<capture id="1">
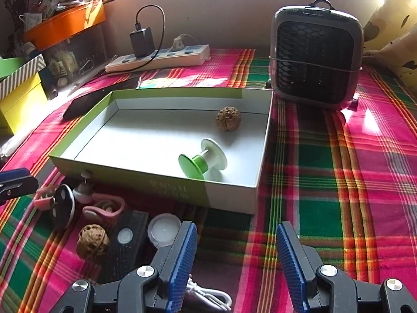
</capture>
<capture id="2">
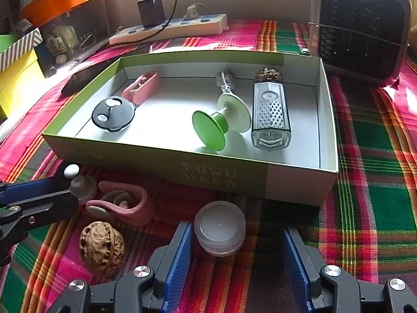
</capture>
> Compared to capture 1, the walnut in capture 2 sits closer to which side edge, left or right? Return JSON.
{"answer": "left"}
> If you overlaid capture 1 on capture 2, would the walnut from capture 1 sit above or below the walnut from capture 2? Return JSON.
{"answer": "above"}
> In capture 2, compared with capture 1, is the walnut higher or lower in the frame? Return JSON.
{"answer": "lower"}
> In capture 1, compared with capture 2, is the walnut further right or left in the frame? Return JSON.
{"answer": "right"}
